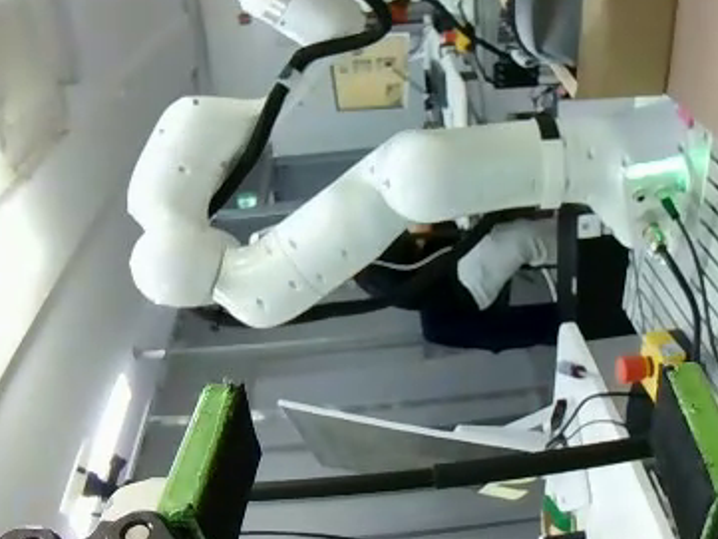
Estimate how far from the lens the point at (x=44, y=76) is. In feet, please.
9.8
Which is at less depth: the point at (x=587, y=315) or the point at (x=362, y=357)?
point at (x=587, y=315)
What's the distance to the point at (x=225, y=116) from the camera position (feet)?
3.2
